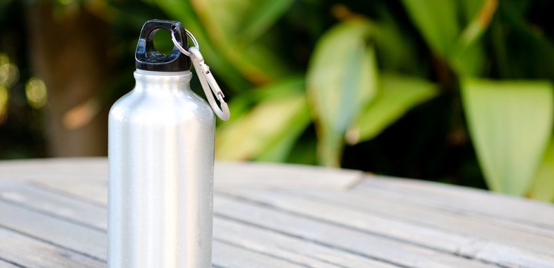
[request] how far away is the black bottle cap @ 156,56 from the camera in this shot
Measure in inches. Just the number.
[reply] 27.0
[request] Does the gap between the lens and pixel 149,220 exceed 62 inches? (Y/N)
[reply] N
[request] Tell me the distance from the viewpoint to the carabiner spring @ 205,77. Measure in inches. Just the number.
[reply] 28.0
[request] Which lies at a shorter distance from the camera: the bottle neck @ 162,80 or pixel 219,201?
[reply] bottle neck @ 162,80
[request] From where this photo was taken, how far away is pixel 134,173, in inches? Just the number.
[reply] 26.8
[request] From where this photo was taken, how far away is pixel 132,184, in inches? Just the number.
[reply] 27.0
[request] Please determine how far apart the bottle neck @ 162,80 and the carabiner spring @ 205,77 are. Measure in inches. Just the number.
[reply] 1.8
